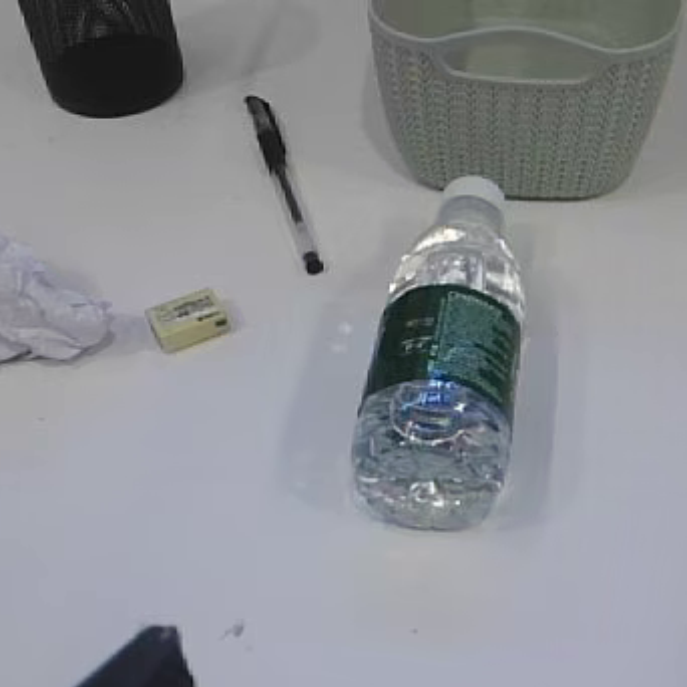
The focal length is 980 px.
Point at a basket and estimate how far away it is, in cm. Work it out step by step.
Position in the image: (521, 101)
Opposite edges: (382, 100), (659, 100)
Size in pixels = 659 - 382 = 277 px
True size: about 13.5 cm
Depth = focal length * true size / size in pixels = 980 * 13.5 / 277 = 47.8 cm
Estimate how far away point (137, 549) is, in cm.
38.8
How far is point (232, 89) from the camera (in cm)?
58.8
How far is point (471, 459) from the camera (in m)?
0.358
